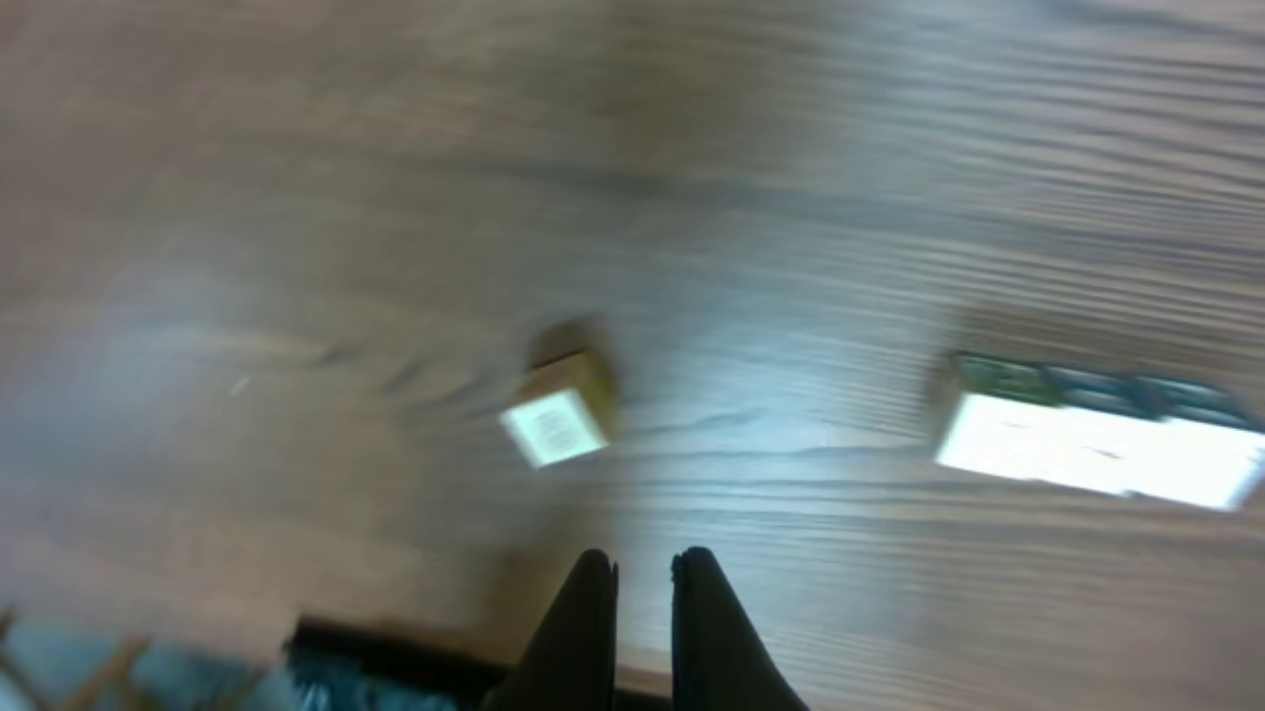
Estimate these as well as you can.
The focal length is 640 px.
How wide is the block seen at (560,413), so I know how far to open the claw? 4.5 centimeters
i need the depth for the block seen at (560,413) 24.2 centimeters
